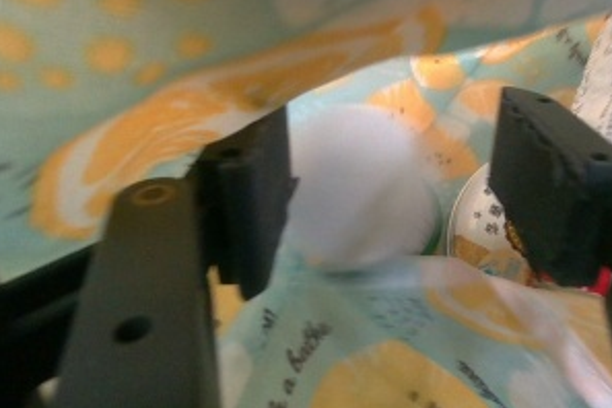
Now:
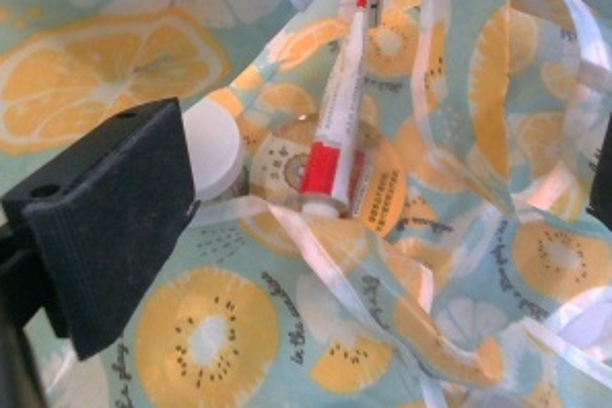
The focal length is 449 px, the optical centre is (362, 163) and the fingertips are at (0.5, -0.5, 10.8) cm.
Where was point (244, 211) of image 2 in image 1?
[436, 278]
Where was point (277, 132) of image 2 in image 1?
[489, 161]
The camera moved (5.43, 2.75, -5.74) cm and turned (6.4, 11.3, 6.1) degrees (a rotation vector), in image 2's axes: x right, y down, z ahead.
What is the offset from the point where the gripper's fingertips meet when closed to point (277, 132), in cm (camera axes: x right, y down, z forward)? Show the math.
Same point in image 1: (489, 161)
Lens distortion: small
With the camera's turn undone = (489, 161) rotated by (-6.4, -11.3, -6.1) degrees = (399, 202)
Parallax in x = 399 - 277 = 122 px
Pixels from centre = 399 - 362 = 37 px
Depth = (focal length * move right - pixels from centre * move ahead) / parallax = (449 * 5.43 - 37 * (-5.74)) / 122 = (2438.07 - (-212.38)) / 122 = 2650.45 / 122 = 21.7 cm
Right of the camera = (x - centre x) * depth / focal length = (277 - 362) * 21.7 / 449 = -4.1 cm
Down from the camera = (y - centre y) * depth / focal length = (132 - 163) * 21.7 / 449 = -1.5 cm
From the fingertips = (right, down, depth) - fingertips = (-4.1, -1.5, 21.7) - (0.5, -0.5, 10.8) = (-4.6, -1.0, 10.9) cm
Between the fingers? no
